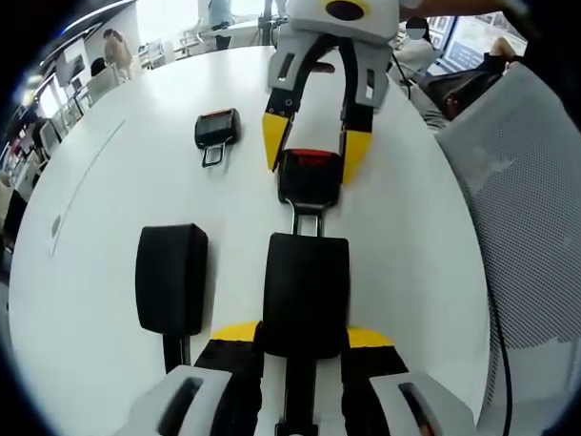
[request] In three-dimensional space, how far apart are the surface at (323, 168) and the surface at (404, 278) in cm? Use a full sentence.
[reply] A straight line from the surface at (323, 168) to the surface at (404, 278) would be 10.9 centimeters long.
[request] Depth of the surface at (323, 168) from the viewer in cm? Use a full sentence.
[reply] From where the picture was taken, the surface at (323, 168) is about 15.5 centimeters away.
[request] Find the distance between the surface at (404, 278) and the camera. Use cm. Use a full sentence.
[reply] The distance between the lens and the surface at (404, 278) is 13.7 centimeters.
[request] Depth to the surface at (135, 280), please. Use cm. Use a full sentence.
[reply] The distance between the camera and the surface at (135, 280) comes out to 10.2 centimeters.
